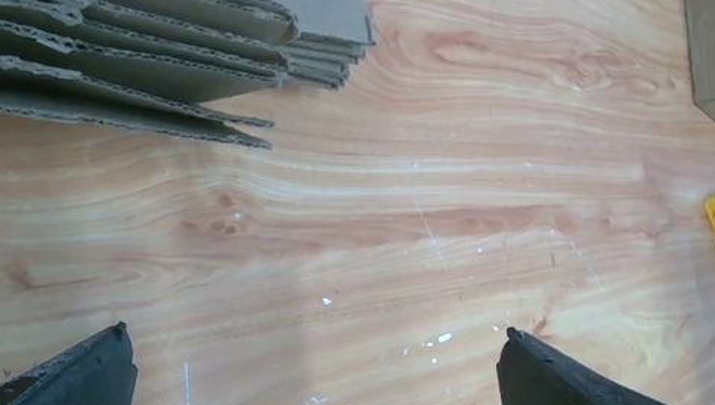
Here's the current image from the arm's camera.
Which of these is closer to the viewer: the spot at pixel (467, 15) or the spot at pixel (669, 361)? Answer: spot at pixel (467, 15)
Quick sanity check: the spot at pixel (463, 117) more than 60 cm out from the camera? Yes or no? Answer: No.
Give me the direct distance from the spot at pixel (551, 327) to the spot at pixel (467, 15). Give it in cm. Number only. Answer: 18.0
Which one is closer to the lens, the spot at pixel (96, 93) or the spot at pixel (426, 101), in this image? Answer: spot at pixel (96, 93)
how far away is the spot at pixel (551, 327) from the camera in this shot
Give it in cm. Number only. Answer: 35.4
Depth to the spot at pixel (111, 62), please. Give it in cm. Number only. Answer: 15.4
I need the actual distance from the spot at pixel (96, 93) to the spot at pixel (669, 361), not the on-screen one. Give it in cm. Number only. Answer: 41.2
